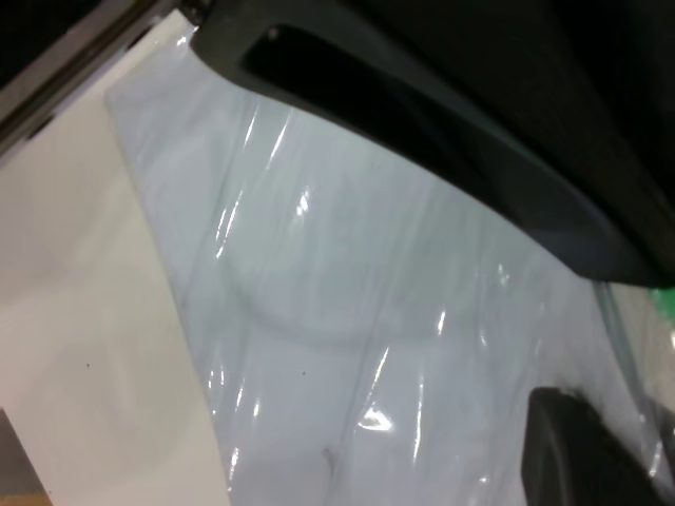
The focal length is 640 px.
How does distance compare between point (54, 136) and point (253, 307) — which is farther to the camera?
point (54, 136)

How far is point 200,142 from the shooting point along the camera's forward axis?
33.4 centimetres

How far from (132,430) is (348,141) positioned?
0.579ft

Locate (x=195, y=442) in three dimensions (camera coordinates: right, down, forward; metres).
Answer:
(-0.063, 0.085, 0.300)

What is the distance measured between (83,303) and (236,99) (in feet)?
0.453

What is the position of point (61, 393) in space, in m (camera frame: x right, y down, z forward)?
(-0.144, 0.072, 0.345)

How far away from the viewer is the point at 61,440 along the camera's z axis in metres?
0.338

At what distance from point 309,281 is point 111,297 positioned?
12.1 centimetres

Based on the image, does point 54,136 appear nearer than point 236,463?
No

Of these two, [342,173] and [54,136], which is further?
[54,136]

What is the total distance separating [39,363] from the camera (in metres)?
0.357

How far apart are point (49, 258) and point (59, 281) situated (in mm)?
18

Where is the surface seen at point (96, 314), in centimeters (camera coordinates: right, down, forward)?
(-12.6, 3.0, 34.5)

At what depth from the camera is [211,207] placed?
0.323 meters

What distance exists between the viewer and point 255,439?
0.932ft

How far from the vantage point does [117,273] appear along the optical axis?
34.4cm

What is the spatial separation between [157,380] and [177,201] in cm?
9.1

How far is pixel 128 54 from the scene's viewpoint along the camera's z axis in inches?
14.70

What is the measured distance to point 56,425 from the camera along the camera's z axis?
34.2 cm

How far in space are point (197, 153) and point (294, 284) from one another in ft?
0.313

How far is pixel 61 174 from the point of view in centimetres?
37.9
